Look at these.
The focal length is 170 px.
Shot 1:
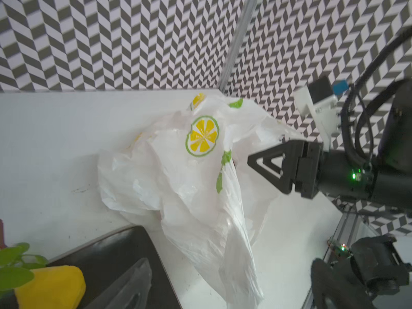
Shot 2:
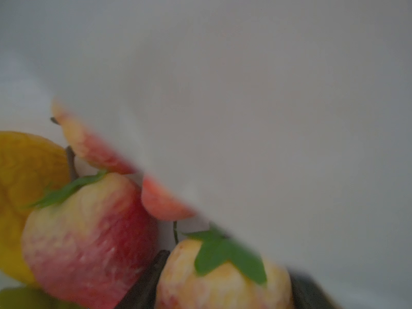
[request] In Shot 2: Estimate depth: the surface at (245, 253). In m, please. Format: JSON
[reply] {"result_m": 0.070}
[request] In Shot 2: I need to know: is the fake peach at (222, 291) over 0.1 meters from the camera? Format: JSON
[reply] {"result": false}
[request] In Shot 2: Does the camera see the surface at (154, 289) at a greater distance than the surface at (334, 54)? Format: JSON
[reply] {"result": false}
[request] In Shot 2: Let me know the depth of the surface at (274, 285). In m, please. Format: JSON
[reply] {"result_m": 0.062}
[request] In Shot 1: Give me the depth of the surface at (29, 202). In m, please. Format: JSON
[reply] {"result_m": 0.299}
